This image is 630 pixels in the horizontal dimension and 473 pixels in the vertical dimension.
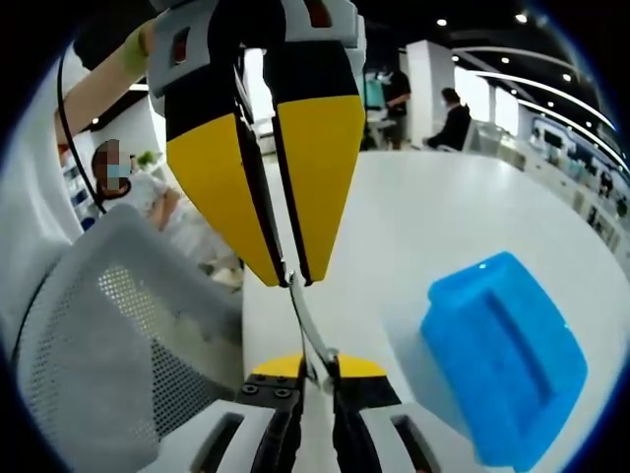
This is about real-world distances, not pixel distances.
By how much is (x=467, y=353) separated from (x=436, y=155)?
74.7 cm

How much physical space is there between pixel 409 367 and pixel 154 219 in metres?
0.944

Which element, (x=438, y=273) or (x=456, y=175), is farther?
(x=456, y=175)

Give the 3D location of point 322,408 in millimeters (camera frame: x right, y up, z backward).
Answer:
(4, -115, -123)

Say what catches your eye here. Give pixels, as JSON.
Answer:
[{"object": "blue container", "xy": [502, 370]}, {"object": "tweezers", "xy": [306, 330]}]

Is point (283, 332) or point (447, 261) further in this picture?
point (447, 261)

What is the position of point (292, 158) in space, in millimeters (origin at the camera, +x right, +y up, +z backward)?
(-6, 22, -45)

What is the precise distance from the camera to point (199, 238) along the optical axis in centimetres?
74.4

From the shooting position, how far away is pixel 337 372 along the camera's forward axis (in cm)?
8.7

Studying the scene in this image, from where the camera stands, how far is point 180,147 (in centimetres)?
4.0

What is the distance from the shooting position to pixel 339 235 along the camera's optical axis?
0.284 meters

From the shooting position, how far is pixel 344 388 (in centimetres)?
7.0

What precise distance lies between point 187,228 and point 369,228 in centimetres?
76.0

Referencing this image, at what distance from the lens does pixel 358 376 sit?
7.8cm

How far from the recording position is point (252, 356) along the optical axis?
0.524ft

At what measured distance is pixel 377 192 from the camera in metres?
0.379

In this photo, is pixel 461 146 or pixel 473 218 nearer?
pixel 473 218

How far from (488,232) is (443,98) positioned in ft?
5.594
